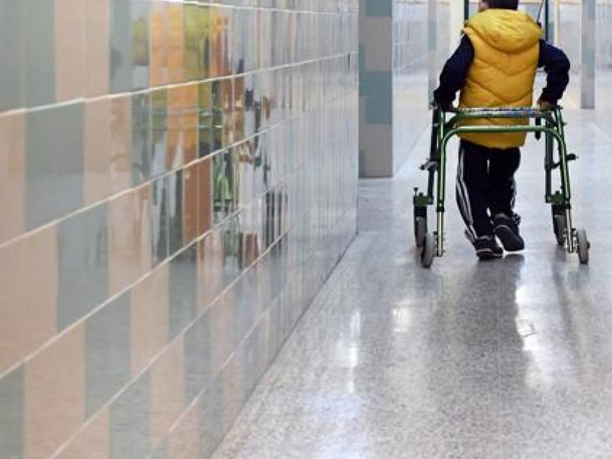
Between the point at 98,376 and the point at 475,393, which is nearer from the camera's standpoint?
the point at 98,376

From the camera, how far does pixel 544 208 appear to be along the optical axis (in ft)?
34.7

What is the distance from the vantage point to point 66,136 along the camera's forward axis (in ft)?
9.21

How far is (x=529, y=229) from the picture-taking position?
9415 mm

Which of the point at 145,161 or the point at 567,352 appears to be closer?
the point at 145,161

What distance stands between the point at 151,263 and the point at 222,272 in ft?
3.00

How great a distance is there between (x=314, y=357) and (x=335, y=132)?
2474 millimetres

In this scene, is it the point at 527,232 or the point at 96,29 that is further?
the point at 527,232

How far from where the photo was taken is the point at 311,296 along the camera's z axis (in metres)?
6.79

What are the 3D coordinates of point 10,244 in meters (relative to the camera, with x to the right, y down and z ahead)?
(-0.39, 0.02, 2.48)

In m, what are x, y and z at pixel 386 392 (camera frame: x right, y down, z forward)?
(0.22, 0.45, 5.08)

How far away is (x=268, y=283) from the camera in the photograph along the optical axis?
5.41m

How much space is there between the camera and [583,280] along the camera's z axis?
7427 millimetres

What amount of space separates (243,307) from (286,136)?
120cm

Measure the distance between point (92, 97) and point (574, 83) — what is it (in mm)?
23366

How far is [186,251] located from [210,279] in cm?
34

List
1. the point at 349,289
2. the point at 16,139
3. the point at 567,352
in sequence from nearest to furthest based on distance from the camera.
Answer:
the point at 16,139 → the point at 567,352 → the point at 349,289

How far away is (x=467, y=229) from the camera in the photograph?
329 inches

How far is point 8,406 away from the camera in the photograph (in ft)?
8.16

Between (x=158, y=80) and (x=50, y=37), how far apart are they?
0.90 m

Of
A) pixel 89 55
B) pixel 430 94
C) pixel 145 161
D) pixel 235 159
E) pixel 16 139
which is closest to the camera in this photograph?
pixel 16 139

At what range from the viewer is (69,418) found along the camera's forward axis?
2.85 metres

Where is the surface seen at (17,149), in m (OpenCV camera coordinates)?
(-0.39, -0.11, 2.50)
